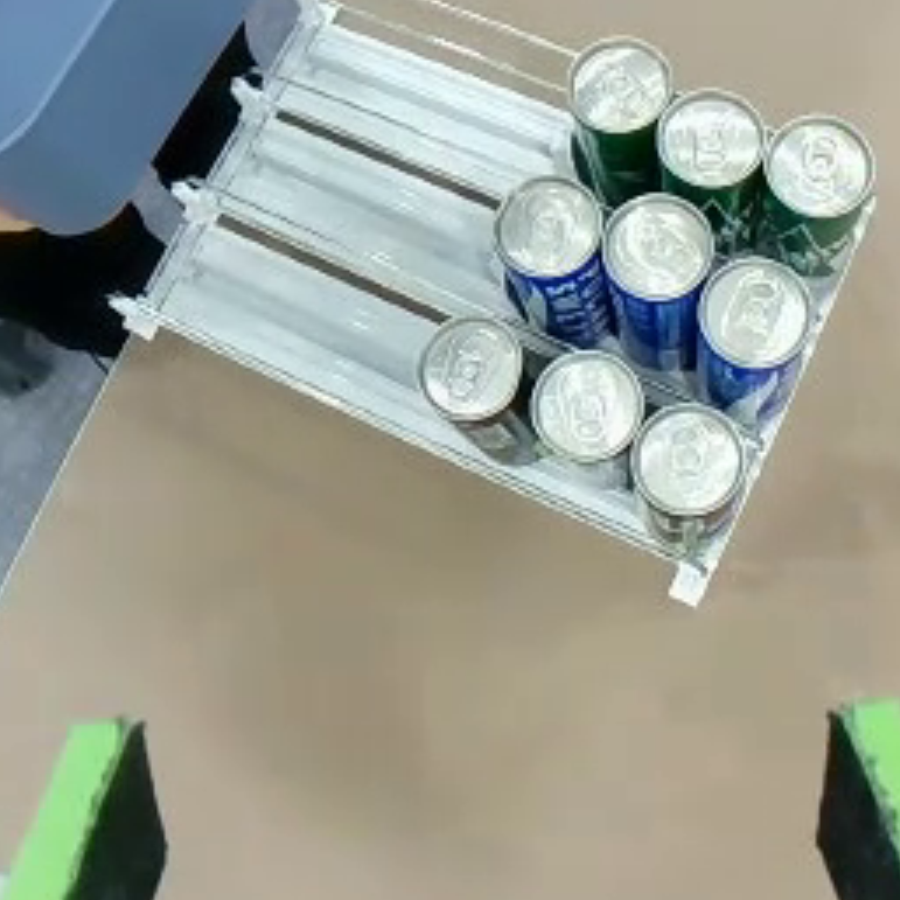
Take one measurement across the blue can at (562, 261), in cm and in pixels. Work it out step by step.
True size ≈ 4.4 cm
Edges: (505, 268), (599, 257)
Apparent size = sqrt((599 - 505)^2 + (268 - 257)^2) = 95 px
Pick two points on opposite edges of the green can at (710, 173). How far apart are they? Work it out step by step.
True size ≈ 4.6 cm
Edges: (660, 173), (758, 173)
Apparent size = 758 - 660 = 98 px
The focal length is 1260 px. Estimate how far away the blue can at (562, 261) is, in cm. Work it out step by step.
Distance = focal length * true size / apparent size = 1260 * 4.4 / 95 = 58.4 cm
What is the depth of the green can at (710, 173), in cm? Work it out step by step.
Distance = focal length * true size / apparent size = 1260 * 4.6 / 98 = 59.1 cm
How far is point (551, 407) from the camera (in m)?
0.577
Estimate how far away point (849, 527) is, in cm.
66.4
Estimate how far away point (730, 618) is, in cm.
66.2
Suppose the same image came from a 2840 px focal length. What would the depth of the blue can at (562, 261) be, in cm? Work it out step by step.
Distance = focal length * true size / apparent size = 2840 * 4.4 / 95 = 131.5 cm
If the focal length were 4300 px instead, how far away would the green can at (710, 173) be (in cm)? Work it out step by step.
Distance = focal length * true size / apparent size = 4300 * 4.6 / 98 = 201.8 cm
